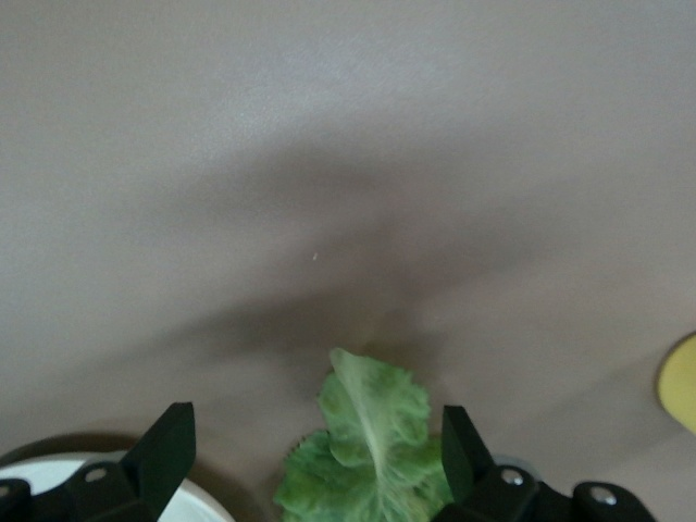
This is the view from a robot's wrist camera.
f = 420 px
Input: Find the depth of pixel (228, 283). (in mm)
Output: 222mm.
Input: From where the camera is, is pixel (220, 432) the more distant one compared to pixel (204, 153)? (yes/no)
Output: yes
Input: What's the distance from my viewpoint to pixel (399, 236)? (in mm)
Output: 220mm.
